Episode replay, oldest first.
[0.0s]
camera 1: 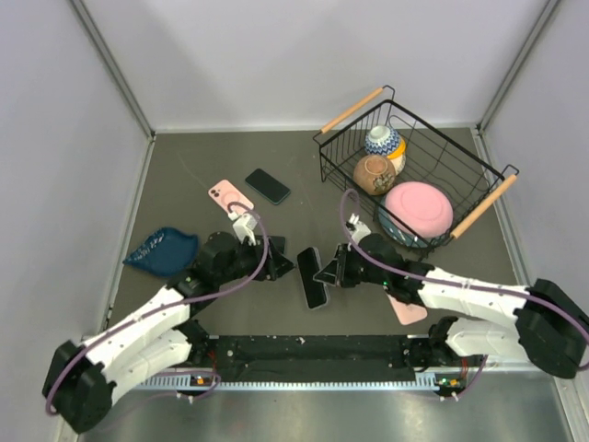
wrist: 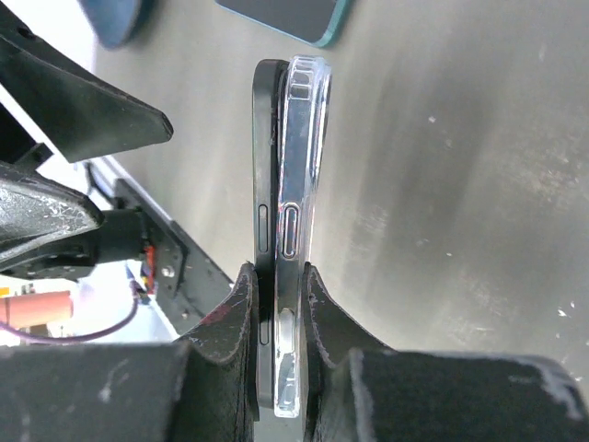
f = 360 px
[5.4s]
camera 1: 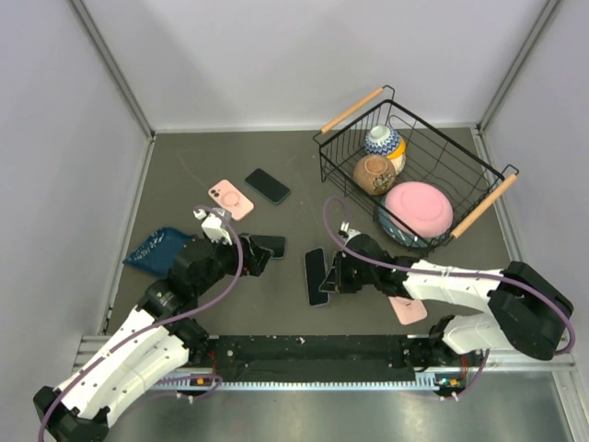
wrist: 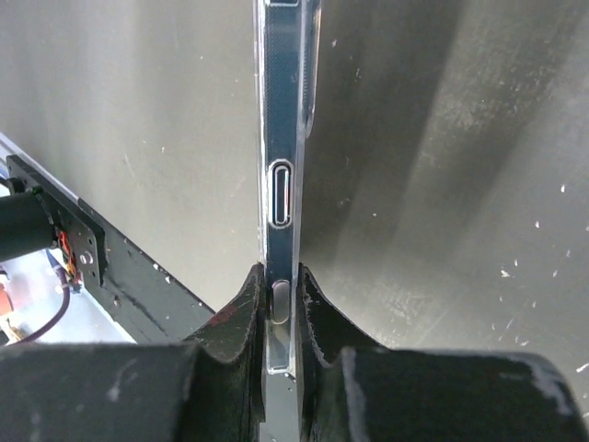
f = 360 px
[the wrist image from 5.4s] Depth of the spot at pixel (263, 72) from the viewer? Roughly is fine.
8 cm
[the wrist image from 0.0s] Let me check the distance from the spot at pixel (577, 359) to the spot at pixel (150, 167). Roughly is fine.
43 cm
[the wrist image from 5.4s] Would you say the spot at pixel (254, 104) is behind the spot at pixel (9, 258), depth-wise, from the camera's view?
No
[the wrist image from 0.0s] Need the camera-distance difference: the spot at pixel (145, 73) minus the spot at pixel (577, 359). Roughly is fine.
27 cm
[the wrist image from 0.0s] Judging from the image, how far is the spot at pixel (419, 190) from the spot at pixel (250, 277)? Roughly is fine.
12 cm
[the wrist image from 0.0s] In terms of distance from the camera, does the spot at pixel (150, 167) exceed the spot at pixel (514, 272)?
Yes
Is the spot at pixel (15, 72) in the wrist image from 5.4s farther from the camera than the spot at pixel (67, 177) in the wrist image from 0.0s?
No
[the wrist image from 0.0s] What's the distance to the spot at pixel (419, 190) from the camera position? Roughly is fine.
20 cm
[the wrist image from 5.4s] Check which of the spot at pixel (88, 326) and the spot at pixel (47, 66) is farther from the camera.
The spot at pixel (88, 326)
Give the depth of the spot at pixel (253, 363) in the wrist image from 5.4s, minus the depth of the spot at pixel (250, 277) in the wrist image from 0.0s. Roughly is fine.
-5 cm
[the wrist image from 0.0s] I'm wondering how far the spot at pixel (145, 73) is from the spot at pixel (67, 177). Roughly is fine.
23 cm
